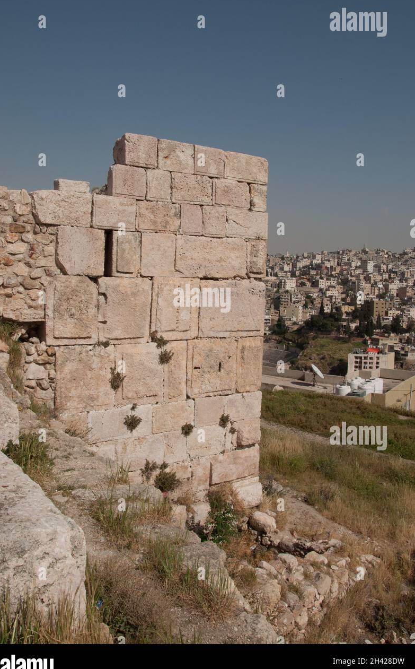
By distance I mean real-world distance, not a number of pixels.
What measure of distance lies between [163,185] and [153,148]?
0.40 metres

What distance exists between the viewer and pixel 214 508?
603 cm

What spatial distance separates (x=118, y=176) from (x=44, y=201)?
83cm

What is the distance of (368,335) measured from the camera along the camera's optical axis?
66497 millimetres

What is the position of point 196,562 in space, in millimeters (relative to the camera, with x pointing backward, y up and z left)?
(-3138, -1409, 69)

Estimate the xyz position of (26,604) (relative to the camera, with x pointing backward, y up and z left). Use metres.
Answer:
(-1.91, -1.02, 0.68)

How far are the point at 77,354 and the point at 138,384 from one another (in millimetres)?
763

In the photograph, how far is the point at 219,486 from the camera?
6.27 meters

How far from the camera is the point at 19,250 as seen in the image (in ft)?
16.1

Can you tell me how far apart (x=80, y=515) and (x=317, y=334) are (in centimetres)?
6354

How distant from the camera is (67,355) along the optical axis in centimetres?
514

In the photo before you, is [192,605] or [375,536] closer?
[192,605]

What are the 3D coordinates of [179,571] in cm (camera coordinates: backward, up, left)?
(-293, -136, 16)

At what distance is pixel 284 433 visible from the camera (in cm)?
1135

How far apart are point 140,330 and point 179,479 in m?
1.83

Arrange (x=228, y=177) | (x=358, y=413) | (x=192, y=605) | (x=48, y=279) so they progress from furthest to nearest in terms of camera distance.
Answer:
1. (x=358, y=413)
2. (x=228, y=177)
3. (x=48, y=279)
4. (x=192, y=605)

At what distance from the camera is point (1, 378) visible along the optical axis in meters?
4.29

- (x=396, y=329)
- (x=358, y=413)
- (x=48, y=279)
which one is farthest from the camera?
(x=396, y=329)

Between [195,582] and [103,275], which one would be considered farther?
[103,275]

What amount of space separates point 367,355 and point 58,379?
37.0 metres

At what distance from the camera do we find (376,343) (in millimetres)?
59065

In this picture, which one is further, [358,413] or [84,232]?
[358,413]

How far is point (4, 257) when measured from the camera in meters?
4.87
